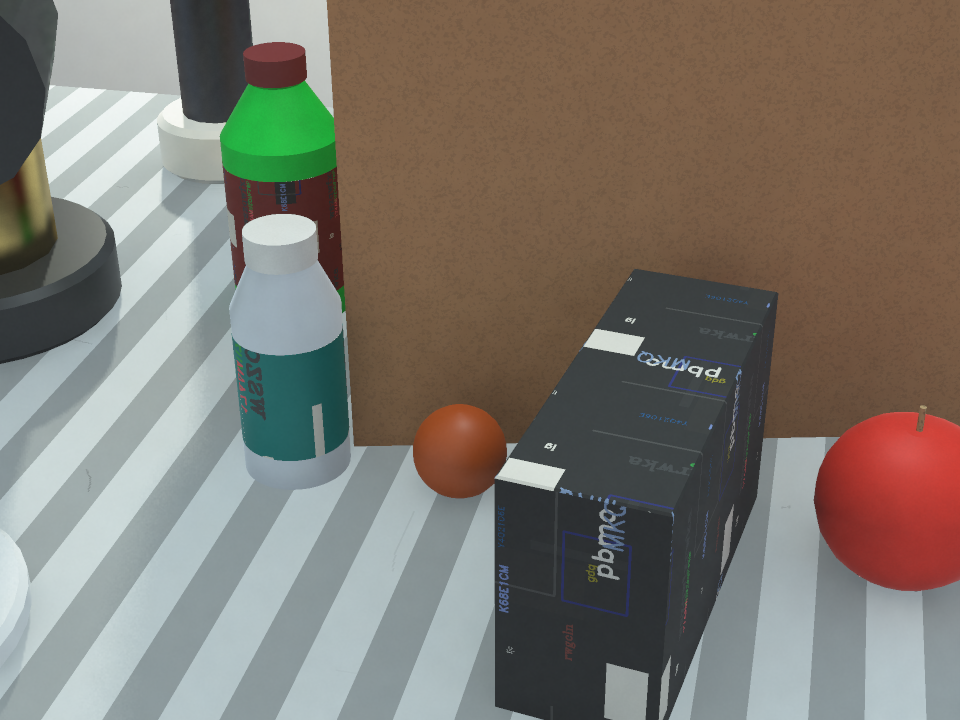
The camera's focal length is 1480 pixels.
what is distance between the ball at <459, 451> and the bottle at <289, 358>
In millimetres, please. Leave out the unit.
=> 79
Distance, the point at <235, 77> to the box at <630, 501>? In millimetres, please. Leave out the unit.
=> 534
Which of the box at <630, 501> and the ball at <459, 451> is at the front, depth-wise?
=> box
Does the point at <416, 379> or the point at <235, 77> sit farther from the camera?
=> point at <235, 77>
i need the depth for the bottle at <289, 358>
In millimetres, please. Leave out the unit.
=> 605
